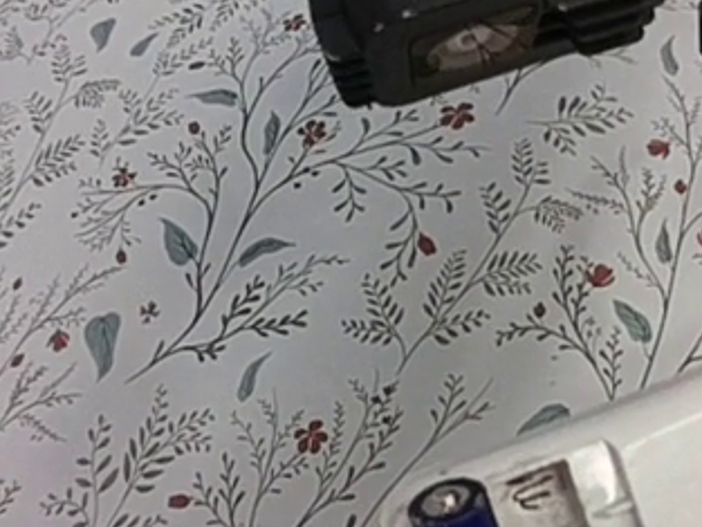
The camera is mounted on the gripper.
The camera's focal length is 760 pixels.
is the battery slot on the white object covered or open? It's open, with the inside showing.
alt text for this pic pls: Wrist camera view of a white surface printed with leafy branches and small red flowers, with a black gripper part at the top and part of a white device at the lower right.
What's the range from the camera to the floral-patterned table at pixel [99, 261]? 14.8 in
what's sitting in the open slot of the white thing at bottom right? a battery with a dark blue wrapper
Which is nearer to us in this shot, the surface at [294, 135] or the surface at [245, 463]? the surface at [245, 463]
